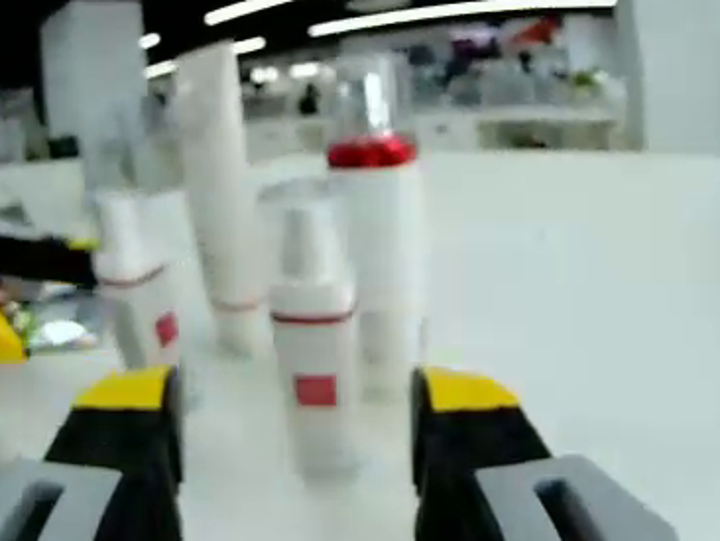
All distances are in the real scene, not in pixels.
(1) Measure pixel (142, 439) to pixel (99, 16), straight line. Tell me briefly.
Solution: Straight-line distance, pixel (142, 439) to pixel (99, 16): 474.3 cm.
(2) Distance, pixel (587, 313) to pixel (343, 79)? Answer in a sentence.
Solution: As the crow flies, pixel (587, 313) to pixel (343, 79) is 23.6 cm.
(3) Distance, pixel (211, 160) to pixel (412, 258)? Answer in a sentence.
Solution: The segment joining pixel (211, 160) and pixel (412, 258) has a length of 11.8 cm.
(4) Quick one: pixel (99, 16) nearer the lens than pixel (587, 313)? Reply YES or NO.
Solution: NO
(5) Compute the depth of pixel (343, 79) in camera coordinates. Answer in a sentence.
Solution: From the viewpoint of this photo, pixel (343, 79) is 16.0 cm away.
(6) Distance of pixel (589, 89) from the lens? Answer in a sentence.
Solution: The scene depth at pixel (589, 89) is 354.1 cm.
(7) depth of pixel (142, 439)
Answer in a sentence.
Solution: Pixel (142, 439) lies at roughly 7.7 cm from the camera.
